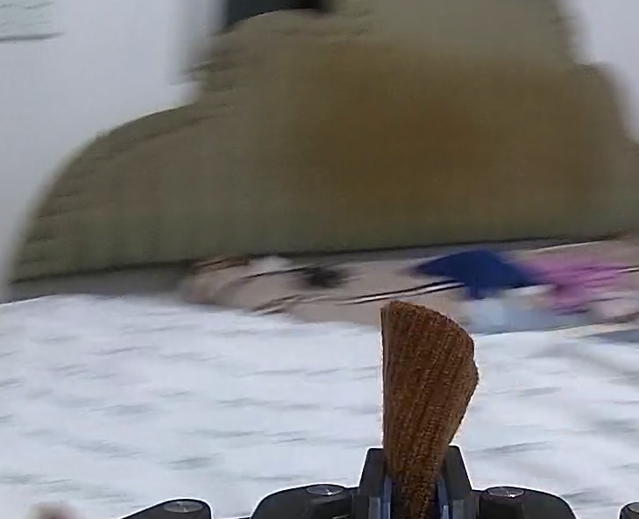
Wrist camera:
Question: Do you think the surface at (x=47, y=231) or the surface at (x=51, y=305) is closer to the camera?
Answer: The surface at (x=51, y=305).

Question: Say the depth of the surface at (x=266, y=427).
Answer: 0.5 meters.

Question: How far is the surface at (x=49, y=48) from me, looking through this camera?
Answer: 1.2 meters.

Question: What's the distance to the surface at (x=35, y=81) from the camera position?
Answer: 1.2 meters.

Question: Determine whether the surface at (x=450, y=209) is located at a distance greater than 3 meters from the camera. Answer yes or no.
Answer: No.

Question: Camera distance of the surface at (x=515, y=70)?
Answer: 1.7 meters.

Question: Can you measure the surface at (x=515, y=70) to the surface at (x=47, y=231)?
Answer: 1.2 meters.

